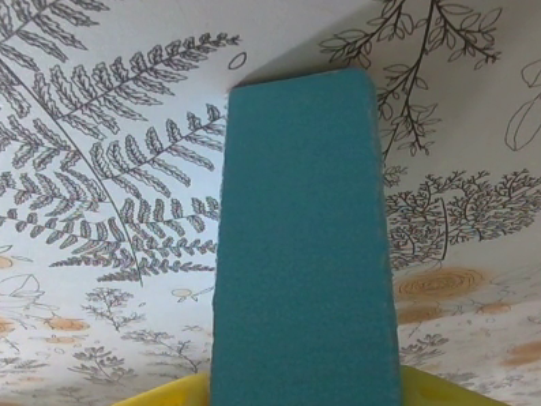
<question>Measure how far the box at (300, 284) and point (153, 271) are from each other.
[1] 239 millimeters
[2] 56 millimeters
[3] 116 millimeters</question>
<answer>3</answer>
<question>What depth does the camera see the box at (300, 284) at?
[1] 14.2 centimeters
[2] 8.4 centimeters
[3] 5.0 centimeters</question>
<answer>2</answer>
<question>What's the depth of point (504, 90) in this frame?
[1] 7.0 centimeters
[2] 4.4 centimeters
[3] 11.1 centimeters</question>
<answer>3</answer>
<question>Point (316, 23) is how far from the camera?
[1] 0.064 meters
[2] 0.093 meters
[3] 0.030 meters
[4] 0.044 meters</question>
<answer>2</answer>
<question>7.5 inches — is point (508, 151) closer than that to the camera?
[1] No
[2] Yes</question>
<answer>2</answer>
